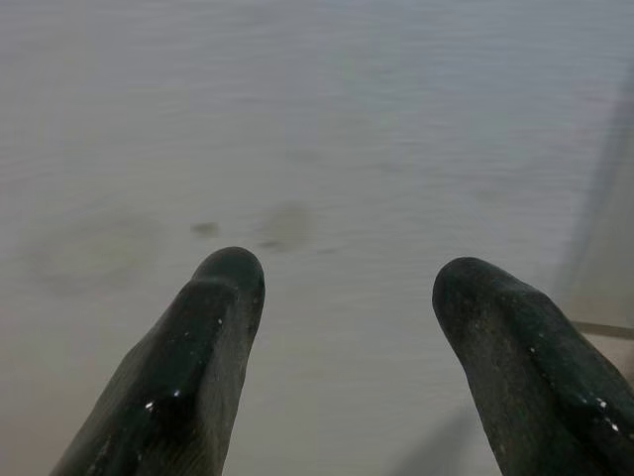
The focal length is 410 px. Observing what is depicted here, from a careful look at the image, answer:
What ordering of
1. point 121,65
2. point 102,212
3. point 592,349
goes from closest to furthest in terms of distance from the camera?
point 592,349 → point 121,65 → point 102,212

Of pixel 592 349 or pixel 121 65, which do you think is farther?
pixel 121 65

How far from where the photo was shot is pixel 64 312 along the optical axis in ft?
0.768

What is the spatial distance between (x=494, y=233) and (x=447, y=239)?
2.4 cm

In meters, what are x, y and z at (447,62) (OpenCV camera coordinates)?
(0.057, -0.078, 0.180)

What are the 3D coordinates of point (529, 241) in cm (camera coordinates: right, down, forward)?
(10.8, 0.2, 20.6)

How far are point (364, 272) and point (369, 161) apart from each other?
5.9cm

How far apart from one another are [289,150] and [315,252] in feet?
0.179

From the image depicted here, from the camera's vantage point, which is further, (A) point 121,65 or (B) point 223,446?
(A) point 121,65

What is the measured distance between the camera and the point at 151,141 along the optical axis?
197 mm

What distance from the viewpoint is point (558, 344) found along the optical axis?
0.063m

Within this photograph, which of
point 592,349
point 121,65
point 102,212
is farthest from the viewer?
point 102,212

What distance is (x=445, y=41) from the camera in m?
0.177

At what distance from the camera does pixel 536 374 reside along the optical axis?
0.062m

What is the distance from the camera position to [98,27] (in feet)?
0.589

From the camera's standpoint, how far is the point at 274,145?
19.5cm

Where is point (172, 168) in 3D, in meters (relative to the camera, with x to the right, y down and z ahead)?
(-0.074, -0.035, 0.202)

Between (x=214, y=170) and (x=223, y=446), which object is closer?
(x=223, y=446)

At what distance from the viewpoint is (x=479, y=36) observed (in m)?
0.176

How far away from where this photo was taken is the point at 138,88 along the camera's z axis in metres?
0.188

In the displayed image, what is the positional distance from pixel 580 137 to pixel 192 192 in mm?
190

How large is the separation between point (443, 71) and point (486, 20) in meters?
0.027

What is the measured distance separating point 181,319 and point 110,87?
16.6 centimetres
